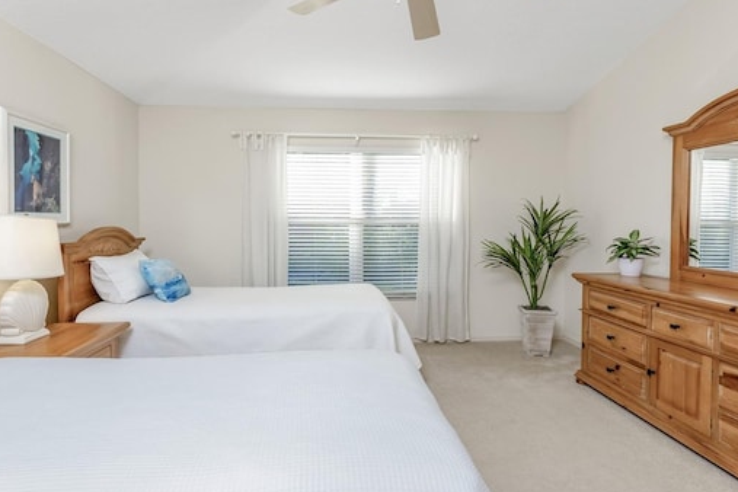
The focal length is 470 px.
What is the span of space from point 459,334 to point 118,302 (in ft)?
10.2

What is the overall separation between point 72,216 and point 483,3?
3315mm

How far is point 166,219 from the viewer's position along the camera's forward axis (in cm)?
482

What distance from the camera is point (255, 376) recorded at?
172 centimetres

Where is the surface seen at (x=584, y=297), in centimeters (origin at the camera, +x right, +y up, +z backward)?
(171, -41, -359)

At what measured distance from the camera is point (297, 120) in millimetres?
4814

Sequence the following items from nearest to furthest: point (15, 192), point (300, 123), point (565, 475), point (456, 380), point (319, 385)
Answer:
point (319, 385) → point (565, 475) → point (15, 192) → point (456, 380) → point (300, 123)

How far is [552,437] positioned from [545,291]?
2.52 m

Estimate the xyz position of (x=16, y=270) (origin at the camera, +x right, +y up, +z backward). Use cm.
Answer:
(-163, -11, -231)

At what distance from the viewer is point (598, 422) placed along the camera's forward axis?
286 centimetres

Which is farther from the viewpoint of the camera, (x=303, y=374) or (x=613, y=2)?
(x=613, y=2)

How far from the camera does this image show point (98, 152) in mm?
3952

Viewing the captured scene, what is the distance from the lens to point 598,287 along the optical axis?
3383mm

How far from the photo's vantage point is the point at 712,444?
90.5 inches

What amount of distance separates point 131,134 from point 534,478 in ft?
14.5

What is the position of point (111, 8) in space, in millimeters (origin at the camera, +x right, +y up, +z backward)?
(-1530, 1423, -2945)

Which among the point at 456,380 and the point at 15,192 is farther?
the point at 456,380

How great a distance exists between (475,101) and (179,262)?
11.1ft

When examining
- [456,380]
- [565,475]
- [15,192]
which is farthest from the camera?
[456,380]

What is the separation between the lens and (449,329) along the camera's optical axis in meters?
4.86

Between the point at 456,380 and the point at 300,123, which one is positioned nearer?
the point at 456,380

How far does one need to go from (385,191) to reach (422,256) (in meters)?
0.79

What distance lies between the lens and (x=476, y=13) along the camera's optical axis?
11.1ft
